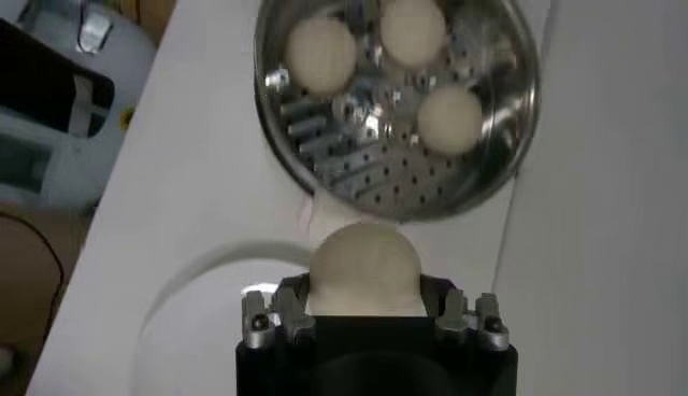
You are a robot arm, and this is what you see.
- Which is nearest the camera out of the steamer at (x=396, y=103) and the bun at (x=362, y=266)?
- the bun
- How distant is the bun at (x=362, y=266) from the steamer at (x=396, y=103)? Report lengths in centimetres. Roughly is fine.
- 24 centimeters
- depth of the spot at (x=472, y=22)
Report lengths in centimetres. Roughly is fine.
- 41 centimeters
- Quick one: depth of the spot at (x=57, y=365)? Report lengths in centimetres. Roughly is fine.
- 43 centimeters
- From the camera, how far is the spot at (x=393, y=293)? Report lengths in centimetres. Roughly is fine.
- 22 centimeters
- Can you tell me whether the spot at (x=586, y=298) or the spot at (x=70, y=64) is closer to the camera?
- the spot at (x=586, y=298)
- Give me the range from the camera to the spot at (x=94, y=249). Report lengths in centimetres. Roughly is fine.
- 45 centimeters
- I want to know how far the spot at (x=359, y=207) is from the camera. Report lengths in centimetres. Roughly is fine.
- 32 centimeters
